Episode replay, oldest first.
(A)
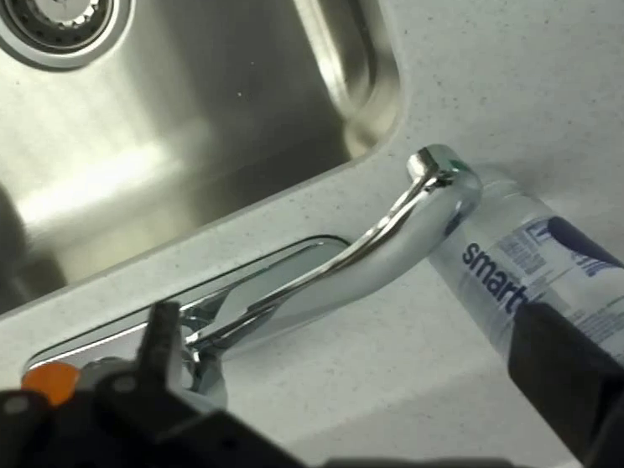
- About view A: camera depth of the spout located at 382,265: 10.6 inches
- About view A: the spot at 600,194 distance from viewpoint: 17.7 inches
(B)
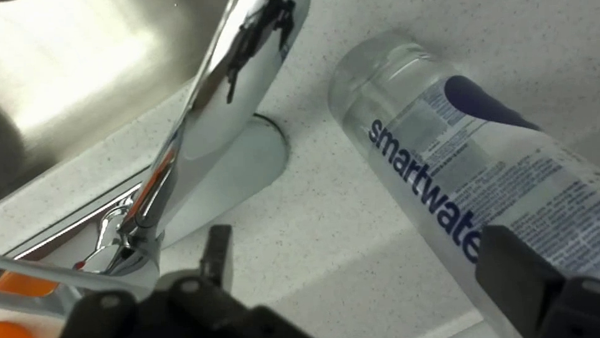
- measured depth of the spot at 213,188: 13.4 inches
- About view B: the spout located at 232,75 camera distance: 6.5 inches
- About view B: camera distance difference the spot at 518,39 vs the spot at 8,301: 5.2 inches
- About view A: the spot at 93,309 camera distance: 16.1 inches
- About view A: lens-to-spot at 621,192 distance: 17.8 inches
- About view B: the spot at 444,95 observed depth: 9.2 inches
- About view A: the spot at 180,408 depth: 4.1 inches
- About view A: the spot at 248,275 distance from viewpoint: 16.4 inches
